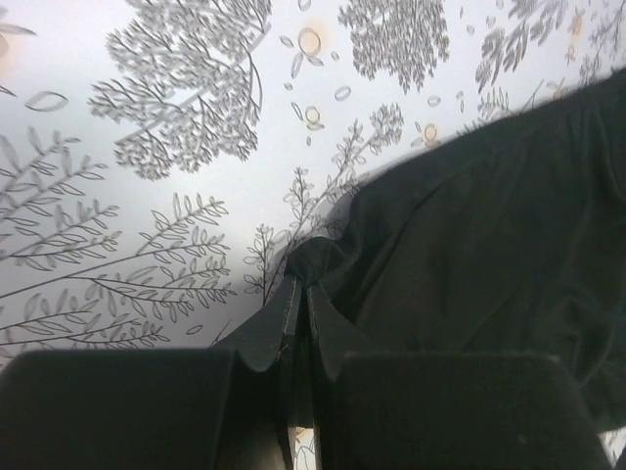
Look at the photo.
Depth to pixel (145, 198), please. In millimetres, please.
It's about 121 millimetres away.
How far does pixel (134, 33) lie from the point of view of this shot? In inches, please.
It's roughly 4.4 inches from the lens.
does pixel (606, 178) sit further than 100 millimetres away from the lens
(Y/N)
Y
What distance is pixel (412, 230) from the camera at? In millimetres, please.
Maybe 177 millimetres.
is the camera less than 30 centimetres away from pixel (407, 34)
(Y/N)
Y
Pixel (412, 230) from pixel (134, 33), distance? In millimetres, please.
I'd say 132 millimetres.
